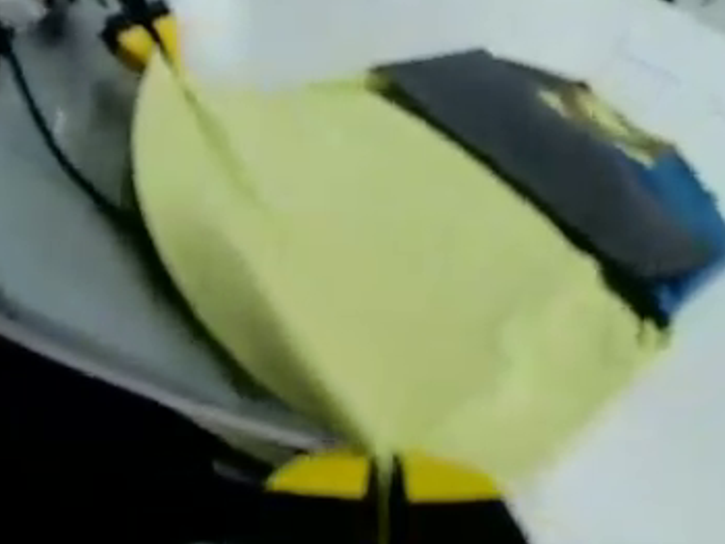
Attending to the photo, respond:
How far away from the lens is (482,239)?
0.783 ft

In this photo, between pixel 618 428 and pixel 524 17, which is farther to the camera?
pixel 524 17

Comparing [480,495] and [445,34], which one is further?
[445,34]

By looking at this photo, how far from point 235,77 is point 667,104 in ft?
1.608

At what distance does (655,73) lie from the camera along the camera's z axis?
1.467ft

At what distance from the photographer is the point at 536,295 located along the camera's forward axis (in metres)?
0.216

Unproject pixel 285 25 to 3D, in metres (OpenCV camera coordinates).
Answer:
(-0.106, -0.327, 0.511)

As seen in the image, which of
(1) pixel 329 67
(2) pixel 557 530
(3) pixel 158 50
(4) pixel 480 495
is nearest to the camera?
(4) pixel 480 495

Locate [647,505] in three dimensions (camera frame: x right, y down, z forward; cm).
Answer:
(13.1, 11.3, 15.1)

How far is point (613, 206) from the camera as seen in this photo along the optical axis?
0.264 m

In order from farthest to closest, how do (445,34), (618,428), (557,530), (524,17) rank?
(524,17) > (445,34) > (618,428) > (557,530)

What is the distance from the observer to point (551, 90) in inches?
14.72

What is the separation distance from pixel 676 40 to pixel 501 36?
42.2 centimetres

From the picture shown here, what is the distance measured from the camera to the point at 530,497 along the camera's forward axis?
162 mm

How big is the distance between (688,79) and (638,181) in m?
0.359

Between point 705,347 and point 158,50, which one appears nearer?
point 705,347

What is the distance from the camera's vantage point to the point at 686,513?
0.144 m

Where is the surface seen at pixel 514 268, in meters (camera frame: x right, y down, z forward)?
(0.082, -0.001, 0.228)

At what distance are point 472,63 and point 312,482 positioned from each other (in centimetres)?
42.0

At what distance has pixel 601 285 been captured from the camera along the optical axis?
0.754 ft

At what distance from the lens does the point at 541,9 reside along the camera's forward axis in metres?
0.590

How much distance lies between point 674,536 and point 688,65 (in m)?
0.678

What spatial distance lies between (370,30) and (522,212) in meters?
0.364
